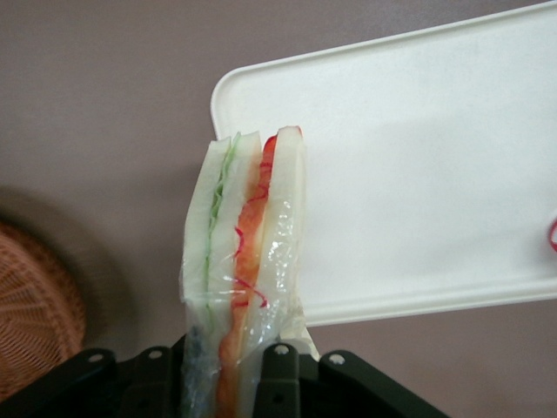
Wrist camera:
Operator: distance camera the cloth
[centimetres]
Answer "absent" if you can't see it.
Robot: absent
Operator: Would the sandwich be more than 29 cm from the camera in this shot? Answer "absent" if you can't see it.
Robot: no
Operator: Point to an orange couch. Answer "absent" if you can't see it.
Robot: absent
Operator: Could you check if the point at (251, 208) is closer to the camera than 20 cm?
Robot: yes
